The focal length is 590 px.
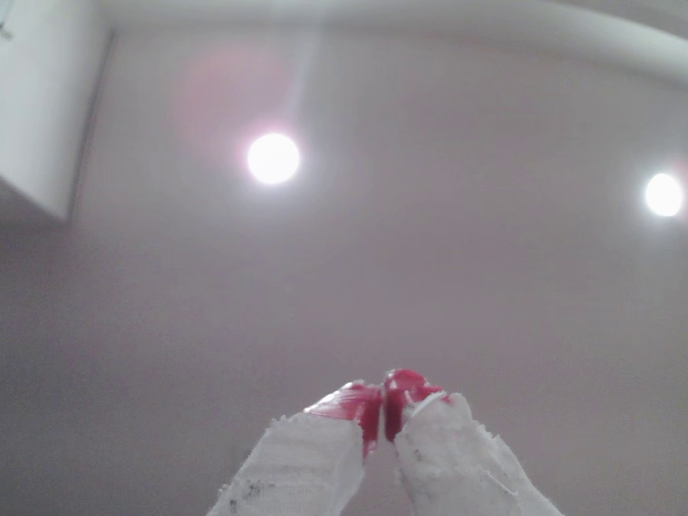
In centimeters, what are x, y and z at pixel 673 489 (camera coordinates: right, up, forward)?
(69.1, -47.7, 94.6)

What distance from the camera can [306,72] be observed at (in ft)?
3.680

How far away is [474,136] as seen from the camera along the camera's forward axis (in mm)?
1091

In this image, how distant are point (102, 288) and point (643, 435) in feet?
3.588

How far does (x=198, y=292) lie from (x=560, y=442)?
2.364 ft

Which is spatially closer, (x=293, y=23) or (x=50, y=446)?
(x=50, y=446)

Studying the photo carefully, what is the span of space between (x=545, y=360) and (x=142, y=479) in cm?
77.9

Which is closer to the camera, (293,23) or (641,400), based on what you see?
(641,400)

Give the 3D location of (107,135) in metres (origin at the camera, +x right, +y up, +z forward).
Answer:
(-0.482, 0.254, 1.101)

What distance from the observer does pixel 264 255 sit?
1.051 metres

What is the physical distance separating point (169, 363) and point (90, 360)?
0.548 ft

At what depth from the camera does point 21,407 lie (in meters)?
0.997

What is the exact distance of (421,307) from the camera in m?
1.030

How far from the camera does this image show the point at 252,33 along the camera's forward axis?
3.755 ft

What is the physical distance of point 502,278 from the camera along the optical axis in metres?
1.038

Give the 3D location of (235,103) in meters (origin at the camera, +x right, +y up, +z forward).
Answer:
(-0.212, 0.304, 1.110)

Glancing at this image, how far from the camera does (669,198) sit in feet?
3.493

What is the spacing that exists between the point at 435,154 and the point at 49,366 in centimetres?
85.5

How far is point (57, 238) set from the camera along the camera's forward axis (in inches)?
41.79

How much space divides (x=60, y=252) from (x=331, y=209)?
54.6 centimetres
